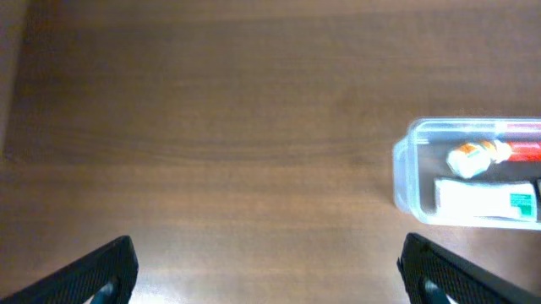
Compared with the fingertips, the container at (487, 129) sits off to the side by thirty centimetres right.
